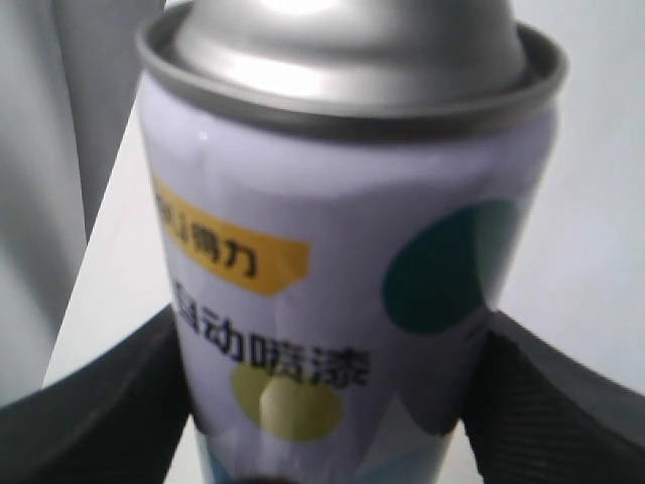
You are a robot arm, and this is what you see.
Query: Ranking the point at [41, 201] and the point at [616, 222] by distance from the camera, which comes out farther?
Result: The point at [41, 201], it's more distant.
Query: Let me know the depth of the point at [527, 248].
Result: Depth: 23.5 cm.
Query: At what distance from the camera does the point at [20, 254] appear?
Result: About 73.9 cm from the camera.
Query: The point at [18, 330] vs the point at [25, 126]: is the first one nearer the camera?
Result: no
